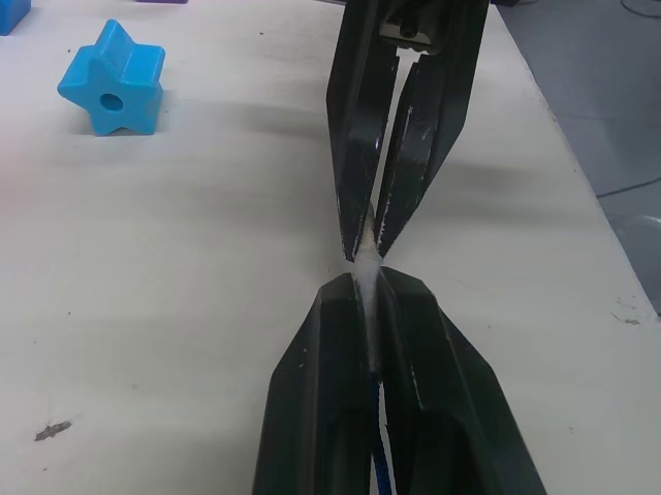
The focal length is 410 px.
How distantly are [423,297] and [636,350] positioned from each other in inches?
3.18

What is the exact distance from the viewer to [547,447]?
9.7 centimetres

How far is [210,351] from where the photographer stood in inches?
4.18

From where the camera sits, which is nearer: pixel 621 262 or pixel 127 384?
pixel 127 384

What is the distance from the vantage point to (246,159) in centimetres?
15.3

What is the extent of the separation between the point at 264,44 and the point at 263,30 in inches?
0.68

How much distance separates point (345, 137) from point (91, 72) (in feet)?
0.327

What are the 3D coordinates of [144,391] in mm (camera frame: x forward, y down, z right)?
(100, 36, -46)

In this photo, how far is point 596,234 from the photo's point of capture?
0.462 feet

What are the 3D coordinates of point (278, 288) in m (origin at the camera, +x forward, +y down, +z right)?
(0.118, 0.012, -0.015)

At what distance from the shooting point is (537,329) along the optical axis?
11.6 centimetres

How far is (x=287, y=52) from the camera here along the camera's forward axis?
0.671ft

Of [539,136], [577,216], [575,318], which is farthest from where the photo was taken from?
[539,136]

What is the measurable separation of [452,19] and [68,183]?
0.134 m

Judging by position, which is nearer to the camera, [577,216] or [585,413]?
[585,413]

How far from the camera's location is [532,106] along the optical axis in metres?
0.189

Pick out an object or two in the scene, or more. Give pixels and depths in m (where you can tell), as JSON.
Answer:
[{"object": "light blue block", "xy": [112, 81], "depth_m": 0.140}, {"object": "lace", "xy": [379, 469]}]

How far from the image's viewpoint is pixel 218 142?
0.517ft
